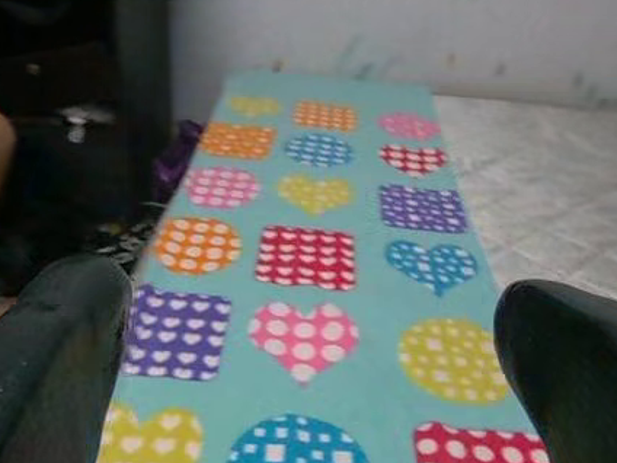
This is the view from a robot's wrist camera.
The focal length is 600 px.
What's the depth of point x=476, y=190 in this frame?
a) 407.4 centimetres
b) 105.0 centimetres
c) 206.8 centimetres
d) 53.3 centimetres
b
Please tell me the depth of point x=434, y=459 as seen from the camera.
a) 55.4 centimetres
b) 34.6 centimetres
a
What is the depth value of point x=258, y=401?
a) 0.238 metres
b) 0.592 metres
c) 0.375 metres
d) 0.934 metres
b
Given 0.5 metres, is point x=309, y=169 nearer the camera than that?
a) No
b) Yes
a
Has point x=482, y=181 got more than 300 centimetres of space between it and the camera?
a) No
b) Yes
a
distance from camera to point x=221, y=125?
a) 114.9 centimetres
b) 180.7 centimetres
a
